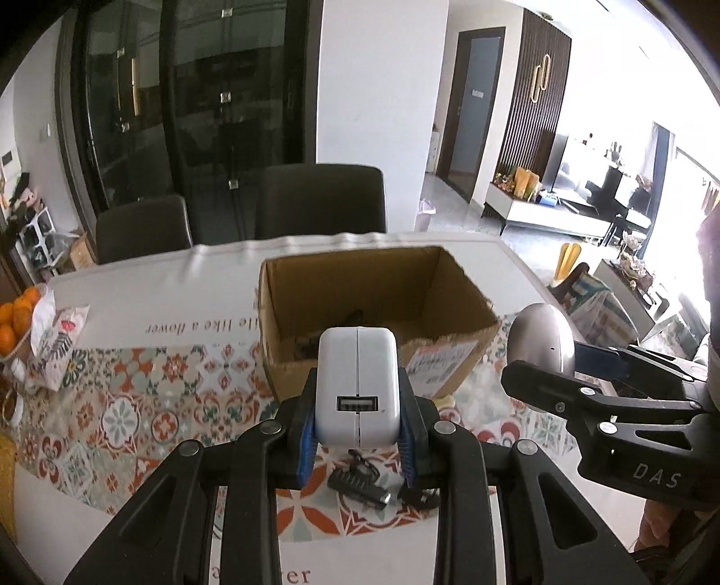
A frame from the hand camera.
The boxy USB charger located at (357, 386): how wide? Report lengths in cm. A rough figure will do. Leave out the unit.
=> 3
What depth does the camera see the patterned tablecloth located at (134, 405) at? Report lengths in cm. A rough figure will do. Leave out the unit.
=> 30
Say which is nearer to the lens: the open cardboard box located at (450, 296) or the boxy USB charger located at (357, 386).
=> boxy USB charger
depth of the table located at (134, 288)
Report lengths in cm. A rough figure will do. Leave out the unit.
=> 48
